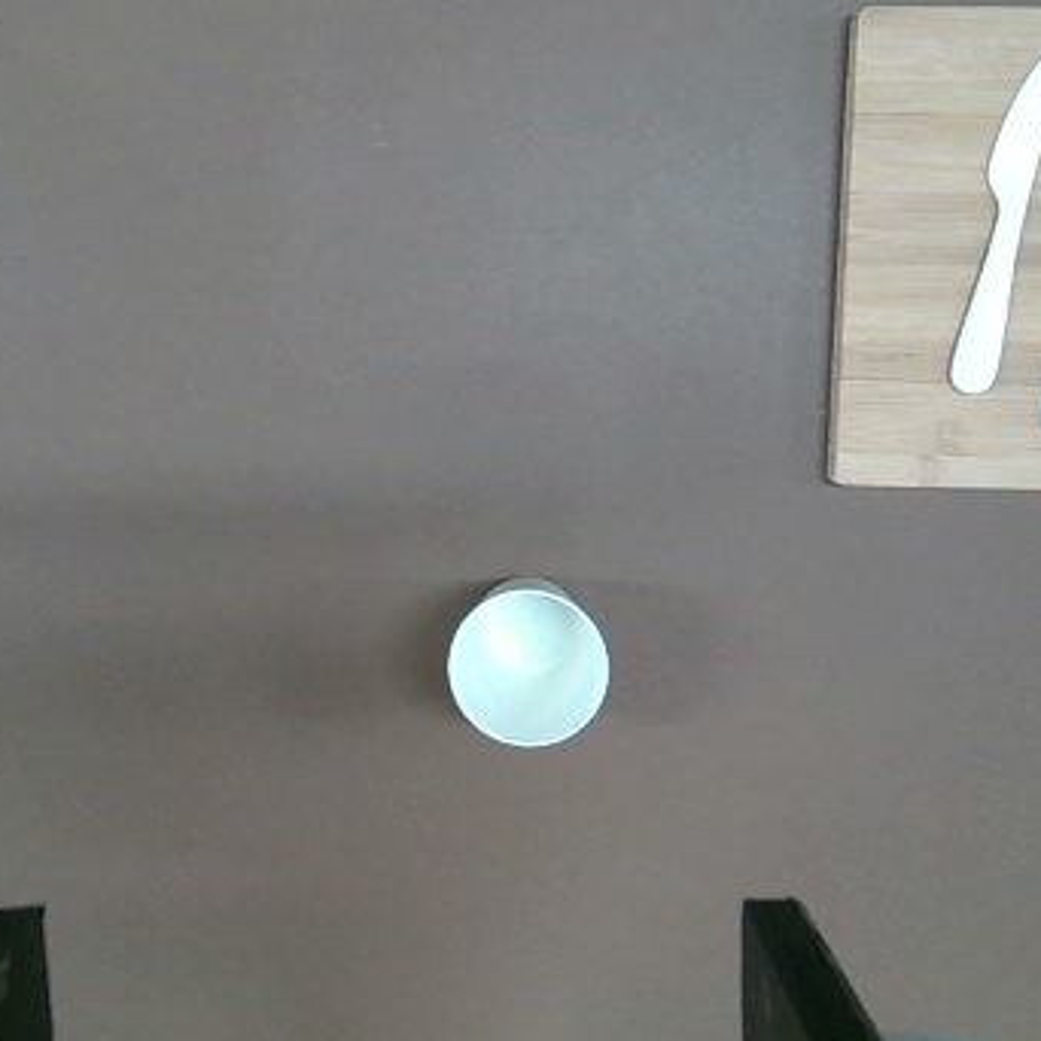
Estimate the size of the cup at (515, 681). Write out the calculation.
True size ≈ 7.8 cm
Opposite edges: (474, 723), (584, 613)
Apparent size = √((584 − 474)² + (723 − 613)²) = 156 px
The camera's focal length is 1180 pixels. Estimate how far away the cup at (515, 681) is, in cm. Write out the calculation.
Depth = focal length × true size / apparent size = 1180 × 7.8 / 156 = 59.0 cm
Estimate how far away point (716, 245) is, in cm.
61.0
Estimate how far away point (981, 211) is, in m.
0.591
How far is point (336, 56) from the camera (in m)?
0.606
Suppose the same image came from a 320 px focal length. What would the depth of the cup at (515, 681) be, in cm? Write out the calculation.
Depth = focal length × true size / apparent size = 320 × 7.8 / 156 = 16.0 cm
